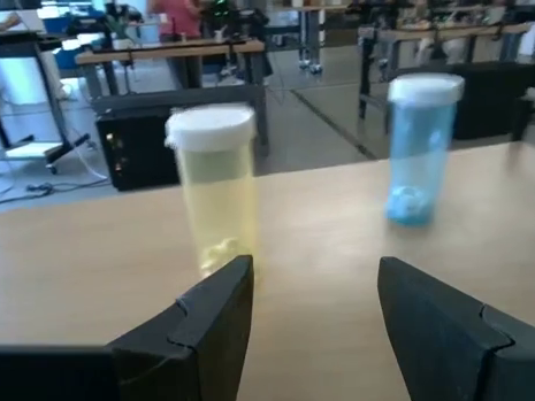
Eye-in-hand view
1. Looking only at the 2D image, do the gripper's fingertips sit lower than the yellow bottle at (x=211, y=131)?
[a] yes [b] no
a
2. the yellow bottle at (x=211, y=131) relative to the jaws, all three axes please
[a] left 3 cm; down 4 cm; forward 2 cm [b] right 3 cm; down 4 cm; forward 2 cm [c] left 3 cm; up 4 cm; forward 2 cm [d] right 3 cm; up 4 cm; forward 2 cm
c
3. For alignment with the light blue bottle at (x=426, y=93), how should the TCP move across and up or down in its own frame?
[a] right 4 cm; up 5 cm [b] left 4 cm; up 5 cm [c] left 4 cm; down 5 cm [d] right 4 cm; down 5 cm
a
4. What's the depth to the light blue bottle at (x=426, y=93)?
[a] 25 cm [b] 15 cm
b
